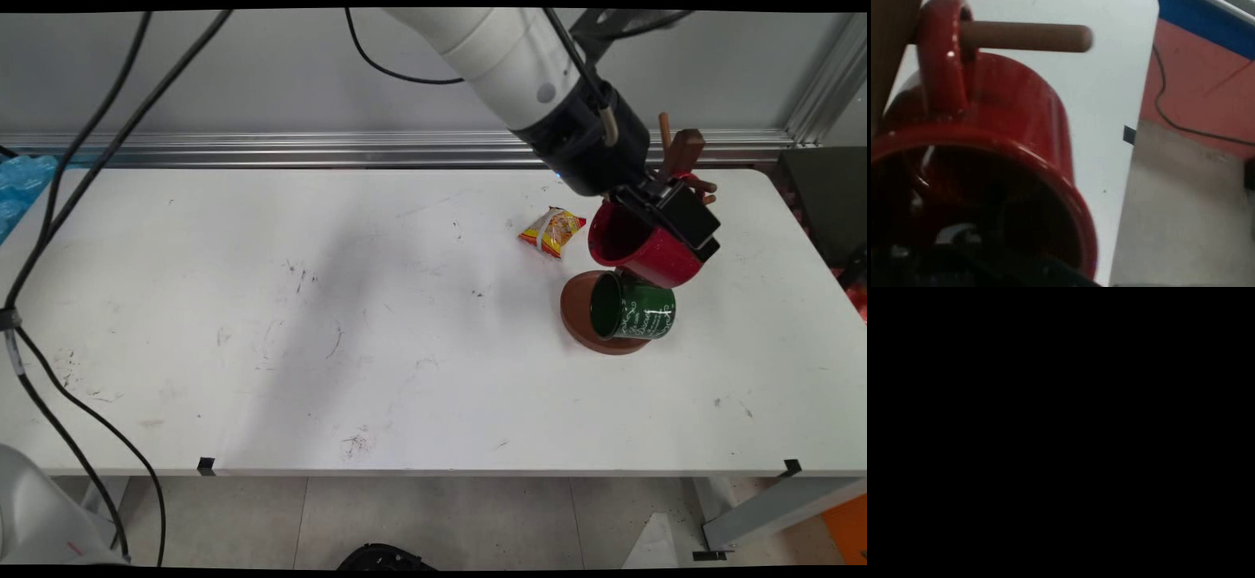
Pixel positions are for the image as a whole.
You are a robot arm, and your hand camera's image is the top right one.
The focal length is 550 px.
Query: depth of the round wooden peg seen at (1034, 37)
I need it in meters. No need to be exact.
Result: 0.19
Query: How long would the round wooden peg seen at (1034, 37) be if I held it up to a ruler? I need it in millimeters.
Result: 46
